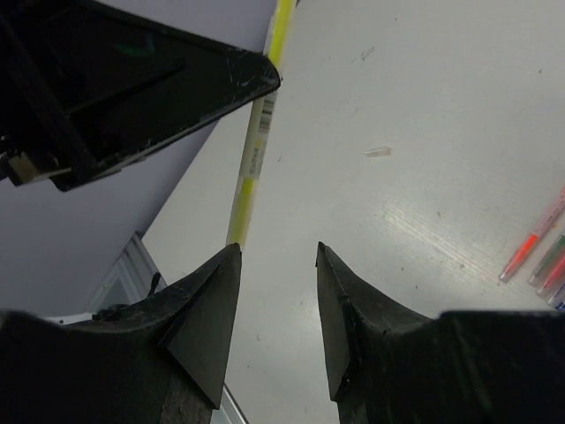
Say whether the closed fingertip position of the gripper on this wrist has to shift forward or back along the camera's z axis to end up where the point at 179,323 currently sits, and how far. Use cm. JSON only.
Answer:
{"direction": "back", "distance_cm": 7.9}

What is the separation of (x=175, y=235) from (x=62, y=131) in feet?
1.900

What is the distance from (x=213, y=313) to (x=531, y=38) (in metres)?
0.489

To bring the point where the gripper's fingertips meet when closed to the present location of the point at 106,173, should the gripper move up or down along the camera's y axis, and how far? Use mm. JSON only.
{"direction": "up", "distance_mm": 34}

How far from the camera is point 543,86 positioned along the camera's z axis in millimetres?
378

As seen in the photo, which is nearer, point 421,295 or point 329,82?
point 421,295

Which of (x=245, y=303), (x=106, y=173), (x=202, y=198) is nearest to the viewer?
(x=106, y=173)

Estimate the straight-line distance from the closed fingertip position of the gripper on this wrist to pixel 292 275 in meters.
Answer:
0.348

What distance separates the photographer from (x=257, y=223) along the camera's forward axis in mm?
563

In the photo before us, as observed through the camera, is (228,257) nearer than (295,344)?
Yes

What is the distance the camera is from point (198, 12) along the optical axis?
63.0 centimetres

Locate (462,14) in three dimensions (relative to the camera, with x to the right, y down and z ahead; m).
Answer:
(0.236, -0.267, 0.468)

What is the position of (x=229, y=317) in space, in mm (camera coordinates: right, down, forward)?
(-22, 38, 124)

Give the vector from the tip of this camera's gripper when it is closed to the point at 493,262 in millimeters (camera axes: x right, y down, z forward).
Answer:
(213, 35, 200)

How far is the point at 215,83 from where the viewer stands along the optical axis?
141 mm

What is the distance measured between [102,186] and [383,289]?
0.563 metres

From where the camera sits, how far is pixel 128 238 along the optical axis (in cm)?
76.4

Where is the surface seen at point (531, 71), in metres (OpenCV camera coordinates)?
(0.276, -0.158, 0.390)

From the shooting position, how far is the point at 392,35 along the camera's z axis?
528mm

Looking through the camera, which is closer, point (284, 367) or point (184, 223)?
point (284, 367)

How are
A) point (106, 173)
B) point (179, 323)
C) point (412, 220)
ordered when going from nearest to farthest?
point (179, 323) → point (106, 173) → point (412, 220)

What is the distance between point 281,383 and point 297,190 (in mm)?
271

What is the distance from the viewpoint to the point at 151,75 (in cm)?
13.6

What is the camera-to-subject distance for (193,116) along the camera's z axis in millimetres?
142

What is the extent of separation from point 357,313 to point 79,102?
129 mm

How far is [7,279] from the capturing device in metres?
0.647

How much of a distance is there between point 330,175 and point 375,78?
0.163 m
